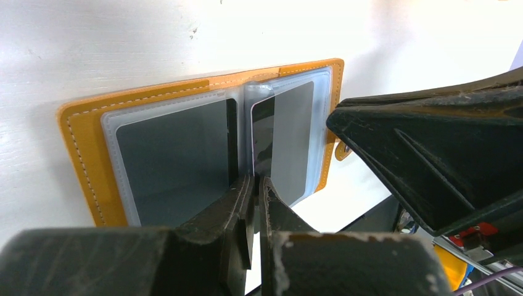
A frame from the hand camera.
How far must I translate sideways so my jaws align with the card holder near 160,139? Answer: Roughly 4.0 centimeters left for the card holder near 160,139.
